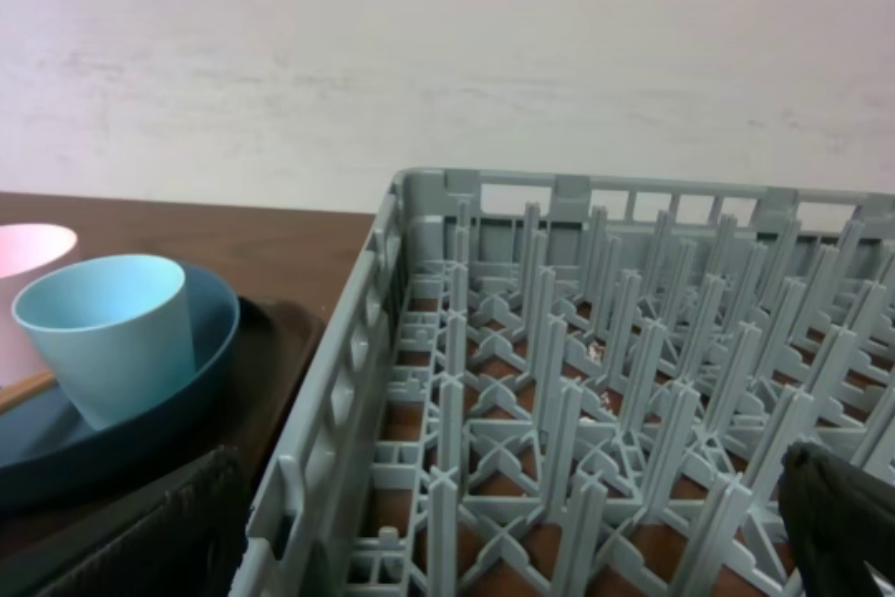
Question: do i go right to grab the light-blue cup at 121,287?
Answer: Nope

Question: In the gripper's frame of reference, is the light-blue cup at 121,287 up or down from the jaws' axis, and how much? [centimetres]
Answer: Down: 5.3 centimetres

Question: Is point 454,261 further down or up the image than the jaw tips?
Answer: Up

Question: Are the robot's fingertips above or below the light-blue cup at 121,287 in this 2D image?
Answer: Below

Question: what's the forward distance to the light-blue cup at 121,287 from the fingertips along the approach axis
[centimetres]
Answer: 21.0 centimetres

